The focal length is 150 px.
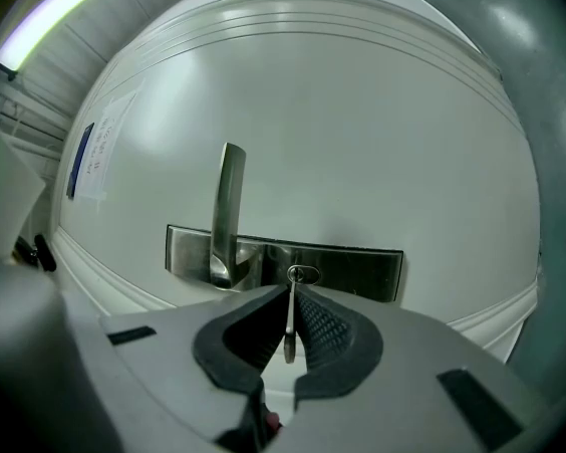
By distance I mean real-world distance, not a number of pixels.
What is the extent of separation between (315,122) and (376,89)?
0.451ft

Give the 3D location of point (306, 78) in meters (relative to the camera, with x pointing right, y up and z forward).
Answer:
(0.034, 0.242, 0.183)

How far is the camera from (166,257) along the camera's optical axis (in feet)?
0.670

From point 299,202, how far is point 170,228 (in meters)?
0.189

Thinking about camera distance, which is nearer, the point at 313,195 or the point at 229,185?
the point at 229,185

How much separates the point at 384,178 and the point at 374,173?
0.016 metres

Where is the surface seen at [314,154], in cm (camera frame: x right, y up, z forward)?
(4.1, 9.5, 18.2)

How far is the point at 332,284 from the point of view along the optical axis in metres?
0.170

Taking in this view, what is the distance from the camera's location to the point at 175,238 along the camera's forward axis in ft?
0.630

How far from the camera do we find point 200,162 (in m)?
0.201

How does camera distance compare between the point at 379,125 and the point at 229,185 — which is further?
the point at 379,125

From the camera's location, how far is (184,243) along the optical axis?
190mm

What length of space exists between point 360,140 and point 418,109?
152 millimetres

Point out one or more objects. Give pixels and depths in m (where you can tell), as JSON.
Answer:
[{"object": "thin silver key", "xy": [291, 331]}, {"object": "oval keyhole", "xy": [302, 276], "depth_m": 0.173}, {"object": "brushed-steel lock plate", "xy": [360, 271], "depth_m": 0.166}, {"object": "silver lever handle", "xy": [227, 198], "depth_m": 0.127}]

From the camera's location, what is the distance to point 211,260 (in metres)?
0.128

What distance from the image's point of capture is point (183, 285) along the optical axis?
0.203m

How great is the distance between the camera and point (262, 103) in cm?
19.1
